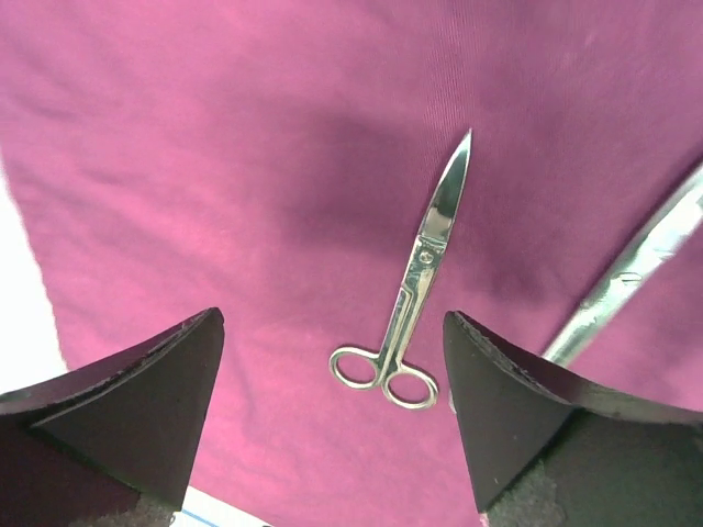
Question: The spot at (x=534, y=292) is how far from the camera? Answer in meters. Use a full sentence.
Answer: The spot at (x=534, y=292) is at a depth of 0.154 m.

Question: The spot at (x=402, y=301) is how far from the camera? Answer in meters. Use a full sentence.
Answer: The spot at (x=402, y=301) is at a depth of 0.176 m.

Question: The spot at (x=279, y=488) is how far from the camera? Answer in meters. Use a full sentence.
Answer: The spot at (x=279, y=488) is at a depth of 0.306 m.

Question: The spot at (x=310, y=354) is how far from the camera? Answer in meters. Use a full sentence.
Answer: The spot at (x=310, y=354) is at a depth of 0.213 m.

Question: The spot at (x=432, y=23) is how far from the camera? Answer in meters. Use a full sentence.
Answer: The spot at (x=432, y=23) is at a depth of 0.119 m.

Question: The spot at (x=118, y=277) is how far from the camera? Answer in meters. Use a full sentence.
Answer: The spot at (x=118, y=277) is at a depth of 0.229 m.

